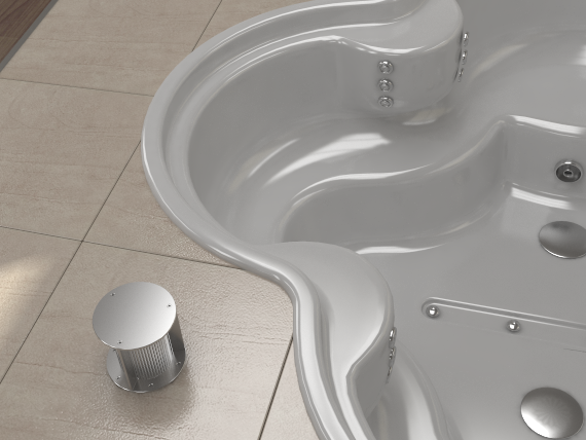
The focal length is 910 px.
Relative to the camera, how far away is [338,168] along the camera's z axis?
2606 millimetres

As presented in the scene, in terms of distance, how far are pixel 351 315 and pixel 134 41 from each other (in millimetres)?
1063

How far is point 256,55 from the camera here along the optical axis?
2.43 meters

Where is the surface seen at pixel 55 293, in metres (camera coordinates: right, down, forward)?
(-0.48, 0.15, 1.82)

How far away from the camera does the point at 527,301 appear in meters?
2.55

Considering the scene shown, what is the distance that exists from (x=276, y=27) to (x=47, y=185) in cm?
79

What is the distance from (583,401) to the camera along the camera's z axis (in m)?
2.33

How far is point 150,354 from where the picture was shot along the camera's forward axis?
1.61 meters

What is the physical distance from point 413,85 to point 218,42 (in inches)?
21.2

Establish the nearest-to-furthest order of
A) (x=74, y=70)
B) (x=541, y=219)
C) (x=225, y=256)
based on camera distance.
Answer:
(x=225, y=256), (x=74, y=70), (x=541, y=219)

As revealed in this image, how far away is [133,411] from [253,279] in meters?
0.36

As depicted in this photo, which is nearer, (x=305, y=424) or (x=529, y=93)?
(x=305, y=424)

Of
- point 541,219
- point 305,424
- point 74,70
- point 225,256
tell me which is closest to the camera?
point 305,424

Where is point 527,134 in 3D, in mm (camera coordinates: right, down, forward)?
(679, -252, 2717)

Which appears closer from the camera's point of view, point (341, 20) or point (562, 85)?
point (341, 20)

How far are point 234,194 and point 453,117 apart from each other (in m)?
0.70

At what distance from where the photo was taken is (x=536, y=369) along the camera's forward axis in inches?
94.6

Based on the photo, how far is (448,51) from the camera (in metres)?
2.45

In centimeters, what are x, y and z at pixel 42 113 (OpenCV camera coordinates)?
(-63, -27, 223)

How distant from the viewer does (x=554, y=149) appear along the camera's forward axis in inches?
107

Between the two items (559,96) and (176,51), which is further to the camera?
(559,96)

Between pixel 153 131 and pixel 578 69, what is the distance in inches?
55.7

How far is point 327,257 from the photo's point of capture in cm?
191
